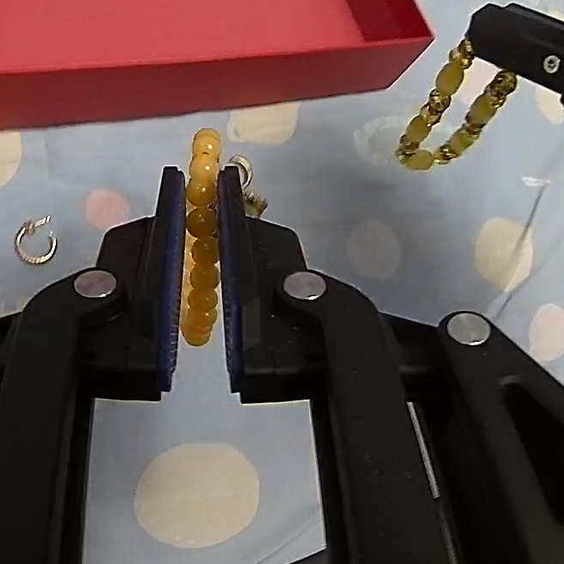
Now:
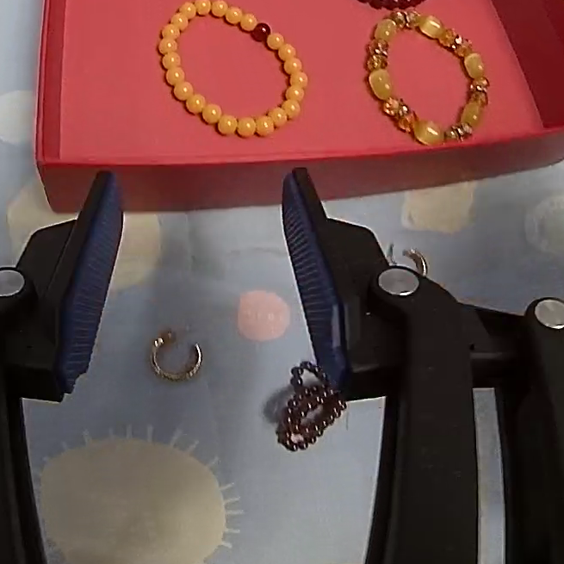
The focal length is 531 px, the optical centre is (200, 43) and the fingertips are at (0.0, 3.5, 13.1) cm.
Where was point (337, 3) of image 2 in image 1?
out of view
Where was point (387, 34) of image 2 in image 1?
out of view
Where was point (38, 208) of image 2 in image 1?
out of view
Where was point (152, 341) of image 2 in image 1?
[17, 232]
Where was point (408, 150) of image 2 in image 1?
[227, 59]
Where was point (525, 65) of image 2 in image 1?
[351, 2]
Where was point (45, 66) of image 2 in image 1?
out of view
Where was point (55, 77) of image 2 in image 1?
out of view
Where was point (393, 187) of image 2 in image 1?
[219, 104]
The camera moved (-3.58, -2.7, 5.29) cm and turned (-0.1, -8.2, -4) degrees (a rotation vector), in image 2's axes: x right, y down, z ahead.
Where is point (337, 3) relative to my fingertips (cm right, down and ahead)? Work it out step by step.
In image 1: out of view, so can't triangulate
Depth: about 25.6 cm
Right of the camera: about 6.8 cm
Down from the camera: about -2.0 cm
From the fingertips = (right, down, depth) - fingertips = (6.8, -2.0, 25.6) - (0.0, 3.5, 13.1) = (6.8, -5.5, 12.5) cm
Would the fingertips close on that exact spot? no
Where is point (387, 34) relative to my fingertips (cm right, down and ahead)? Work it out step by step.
In image 1: out of view, so can't triangulate
Depth: about 24.1 cm
Right of the camera: about 8.9 cm
Down from the camera: about -0.5 cm
From the fingertips = (right, down, depth) - fingertips = (8.9, -0.5, 24.1) - (0.0, 3.5, 13.1) = (8.9, -4.0, 11.0) cm
Would the fingertips close on that exact spot? no
